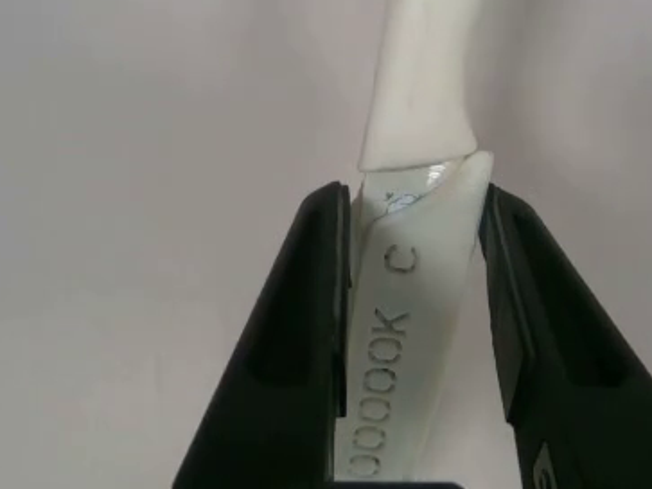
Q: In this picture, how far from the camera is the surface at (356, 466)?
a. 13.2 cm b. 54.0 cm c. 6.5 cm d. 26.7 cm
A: a.
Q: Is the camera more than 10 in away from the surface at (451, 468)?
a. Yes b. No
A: b.
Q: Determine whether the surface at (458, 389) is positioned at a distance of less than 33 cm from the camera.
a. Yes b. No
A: a.
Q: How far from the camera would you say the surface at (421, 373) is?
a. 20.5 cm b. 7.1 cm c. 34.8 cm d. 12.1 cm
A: d.
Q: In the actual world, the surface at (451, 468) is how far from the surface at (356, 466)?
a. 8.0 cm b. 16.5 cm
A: a.
